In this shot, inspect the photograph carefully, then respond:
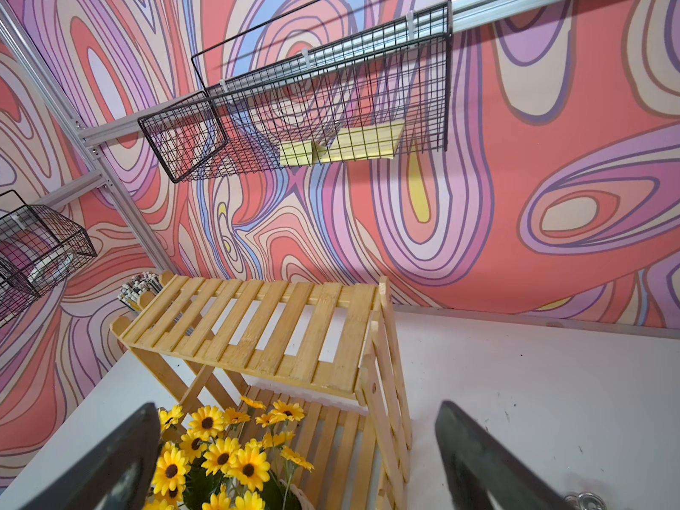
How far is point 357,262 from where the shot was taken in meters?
0.637

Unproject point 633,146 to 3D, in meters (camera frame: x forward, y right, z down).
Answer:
(0.403, 0.353, -0.123)

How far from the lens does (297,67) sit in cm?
41.5

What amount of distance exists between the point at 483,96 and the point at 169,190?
2.228 feet

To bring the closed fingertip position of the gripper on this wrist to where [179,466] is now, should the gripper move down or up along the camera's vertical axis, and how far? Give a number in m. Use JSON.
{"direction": "down", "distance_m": 0.154}

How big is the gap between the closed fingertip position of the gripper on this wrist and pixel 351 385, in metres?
0.118

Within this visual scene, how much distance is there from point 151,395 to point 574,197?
82.6 cm

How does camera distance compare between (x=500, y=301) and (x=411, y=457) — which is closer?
(x=411, y=457)

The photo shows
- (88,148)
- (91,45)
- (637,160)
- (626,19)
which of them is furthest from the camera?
(88,148)

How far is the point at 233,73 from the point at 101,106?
355 millimetres

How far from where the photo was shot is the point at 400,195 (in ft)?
1.726

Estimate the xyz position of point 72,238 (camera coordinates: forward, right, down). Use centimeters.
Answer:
(48.6, -51.8, -3.0)

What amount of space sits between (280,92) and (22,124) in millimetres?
580

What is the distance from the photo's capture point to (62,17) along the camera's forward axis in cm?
47.7

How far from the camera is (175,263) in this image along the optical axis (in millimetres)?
847

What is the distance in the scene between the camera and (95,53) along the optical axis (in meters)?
0.504

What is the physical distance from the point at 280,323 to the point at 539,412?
1.322ft

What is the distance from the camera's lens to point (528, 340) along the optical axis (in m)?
0.526

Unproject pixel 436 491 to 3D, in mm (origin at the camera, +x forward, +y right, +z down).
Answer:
(388, 121, 283)

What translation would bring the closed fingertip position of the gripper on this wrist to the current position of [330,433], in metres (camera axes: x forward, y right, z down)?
(0.348, -0.005, 0.206)

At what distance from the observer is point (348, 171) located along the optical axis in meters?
0.525

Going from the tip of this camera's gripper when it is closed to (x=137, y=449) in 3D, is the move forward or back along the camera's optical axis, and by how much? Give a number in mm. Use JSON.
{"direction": "back", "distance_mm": 24}

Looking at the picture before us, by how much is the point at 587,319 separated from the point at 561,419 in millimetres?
197

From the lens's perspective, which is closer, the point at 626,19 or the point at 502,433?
the point at 626,19

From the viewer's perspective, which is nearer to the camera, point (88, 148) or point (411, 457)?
point (411, 457)

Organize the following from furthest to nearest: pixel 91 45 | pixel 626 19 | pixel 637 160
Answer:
pixel 91 45, pixel 637 160, pixel 626 19

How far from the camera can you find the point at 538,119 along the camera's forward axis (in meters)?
0.411
